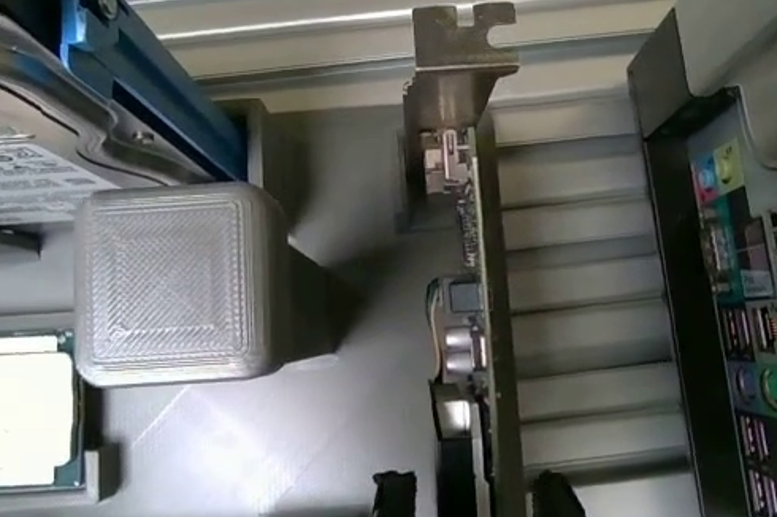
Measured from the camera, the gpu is fifteen centimetres away.
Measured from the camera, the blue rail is thirteen centimetres away.
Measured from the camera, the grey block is nine centimetres away.
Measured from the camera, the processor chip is twenty-one centimetres away.
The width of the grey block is three centimetres.
